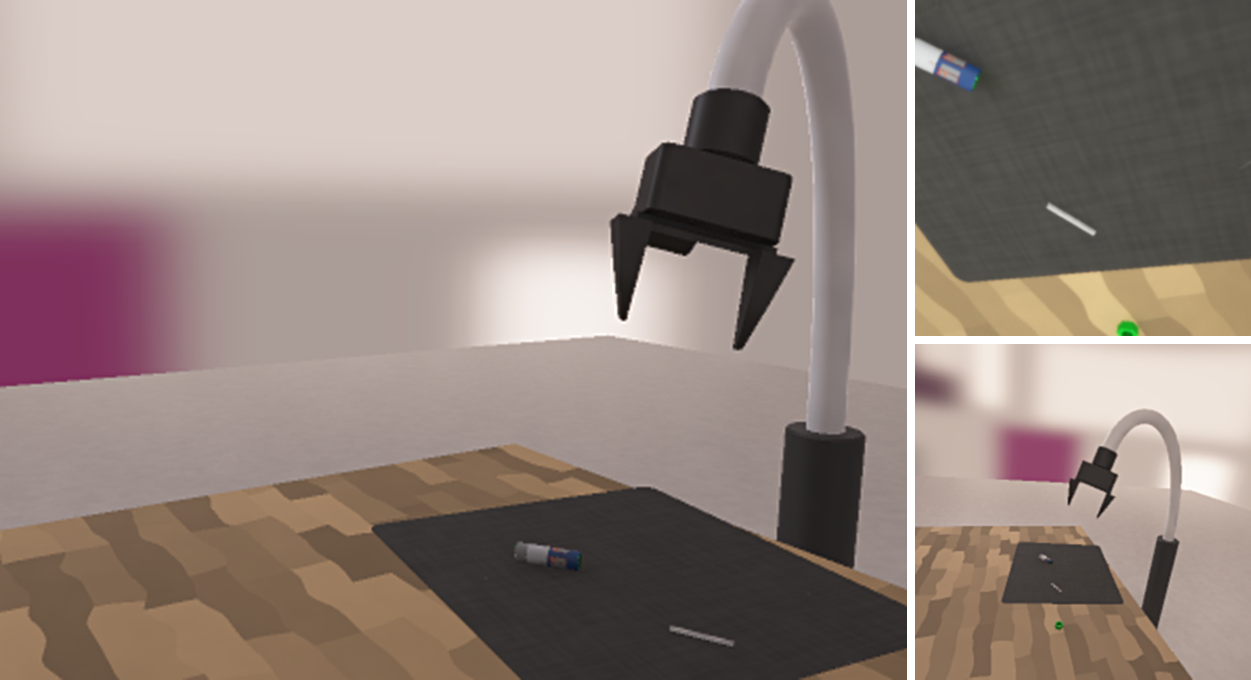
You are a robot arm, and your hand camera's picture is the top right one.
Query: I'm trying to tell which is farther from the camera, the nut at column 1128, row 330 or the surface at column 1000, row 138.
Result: That's the nut at column 1128, row 330.
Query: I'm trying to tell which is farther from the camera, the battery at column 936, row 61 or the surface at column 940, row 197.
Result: That's the surface at column 940, row 197.
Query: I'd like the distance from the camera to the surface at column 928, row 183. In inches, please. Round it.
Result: I'd say 14 inches.
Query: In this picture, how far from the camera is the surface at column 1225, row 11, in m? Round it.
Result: About 0.25 metres.
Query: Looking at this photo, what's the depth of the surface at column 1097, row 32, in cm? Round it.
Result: I'd say 27 centimetres.
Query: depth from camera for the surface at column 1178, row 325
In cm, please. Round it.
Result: The depth is 42 centimetres.
